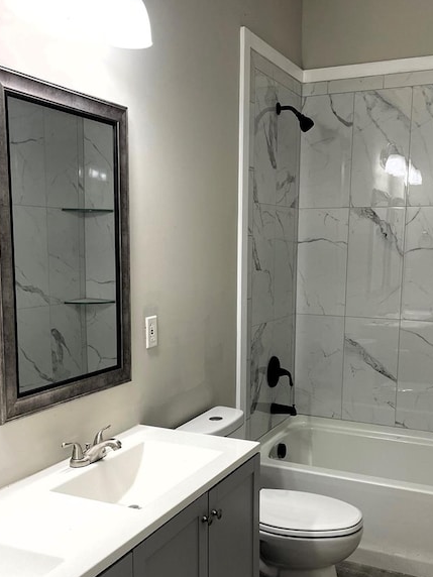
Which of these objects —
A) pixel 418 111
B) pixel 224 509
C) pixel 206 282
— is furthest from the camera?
pixel 418 111

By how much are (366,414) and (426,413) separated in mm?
313

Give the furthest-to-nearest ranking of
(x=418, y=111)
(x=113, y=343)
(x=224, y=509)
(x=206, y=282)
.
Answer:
1. (x=418, y=111)
2. (x=206, y=282)
3. (x=113, y=343)
4. (x=224, y=509)

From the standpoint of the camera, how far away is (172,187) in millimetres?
2410

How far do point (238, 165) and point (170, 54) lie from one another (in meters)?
0.66

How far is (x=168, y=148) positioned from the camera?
7.77 feet

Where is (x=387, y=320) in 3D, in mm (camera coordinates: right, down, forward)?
(896, 168, 3457)

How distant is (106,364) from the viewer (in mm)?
2082

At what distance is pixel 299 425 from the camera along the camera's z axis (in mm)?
3558

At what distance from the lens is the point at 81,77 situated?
1930 mm

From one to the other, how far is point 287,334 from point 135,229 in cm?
157

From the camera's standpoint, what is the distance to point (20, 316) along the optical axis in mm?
1729

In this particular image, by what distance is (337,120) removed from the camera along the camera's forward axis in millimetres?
3519

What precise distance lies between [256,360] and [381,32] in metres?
1.76

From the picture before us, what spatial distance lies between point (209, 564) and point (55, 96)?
132 centimetres

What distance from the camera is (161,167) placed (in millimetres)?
2342

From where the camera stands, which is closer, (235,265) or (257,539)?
(257,539)

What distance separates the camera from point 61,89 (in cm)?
184

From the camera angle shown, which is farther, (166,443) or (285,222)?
(285,222)

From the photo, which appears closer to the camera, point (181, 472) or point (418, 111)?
point (181, 472)

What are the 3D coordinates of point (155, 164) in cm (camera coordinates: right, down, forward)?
(-21, -42, 231)

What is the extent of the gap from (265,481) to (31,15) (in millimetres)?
2152

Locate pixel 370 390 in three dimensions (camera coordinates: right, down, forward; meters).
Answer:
(0.83, 0.55, 3.52)
